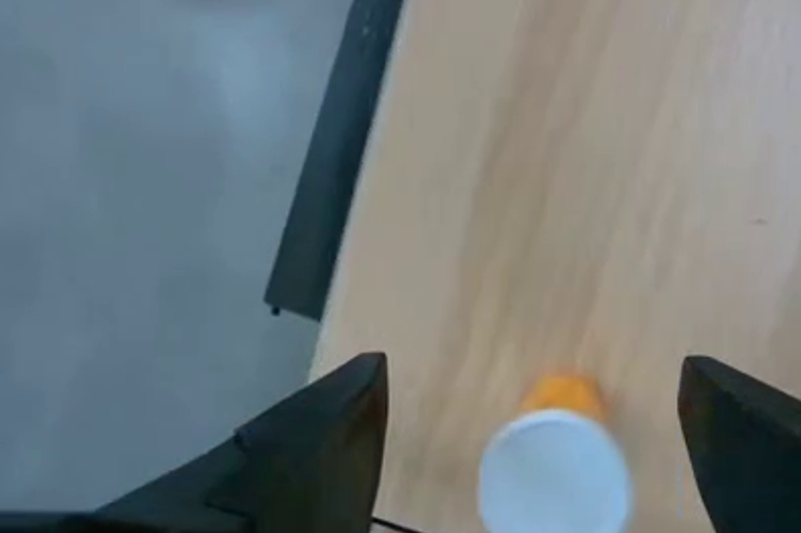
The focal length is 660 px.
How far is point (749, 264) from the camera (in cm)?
16.3
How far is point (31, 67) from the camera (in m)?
0.725
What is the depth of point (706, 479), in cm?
9.6
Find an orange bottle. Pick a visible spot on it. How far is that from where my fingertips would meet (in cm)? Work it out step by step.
Where the fingertips would meet: at (548, 388), depth ≈ 11.0 cm
Orange bottle: at (556, 481), depth ≈ 13.6 cm
Forward = object depth − fingertip depth = 13.6 − 11.0 = 2.6 cm
Right of the fingertips ≈ 0.4 cm
Down from the fingertips ≈ 2.4 cm
Distance = √(forward² + right² + down²) = √(2.6² + 0.4² + 2.4²) = 3.6 cm
